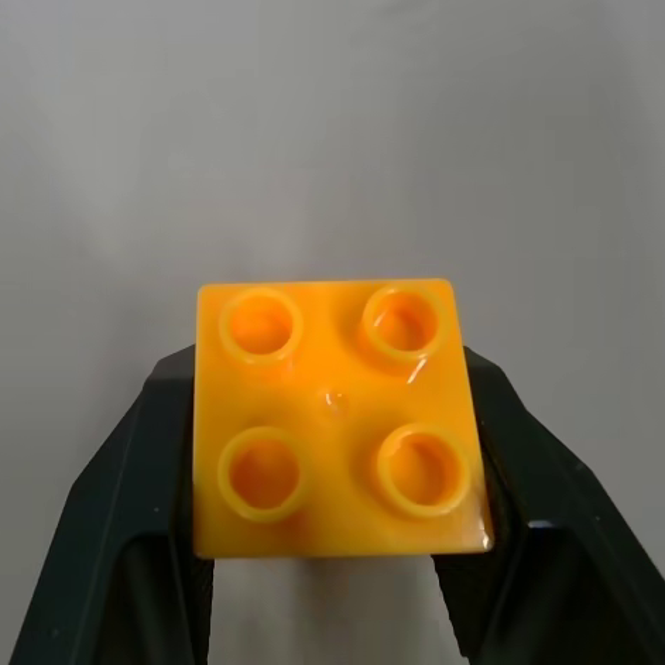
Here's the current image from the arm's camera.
[request] What's the minimum gripper opening that fits around the cube located at (332,418) in m?
[reply] ~0.034m
